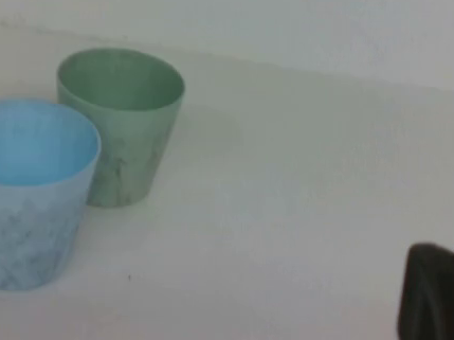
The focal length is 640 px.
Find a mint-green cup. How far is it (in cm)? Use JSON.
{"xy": [130, 92], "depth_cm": 43.2}
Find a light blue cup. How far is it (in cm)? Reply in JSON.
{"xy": [18, 157], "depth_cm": 34.6}
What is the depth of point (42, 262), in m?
0.325
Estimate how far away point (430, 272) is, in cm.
10.4
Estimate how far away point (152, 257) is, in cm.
38.5
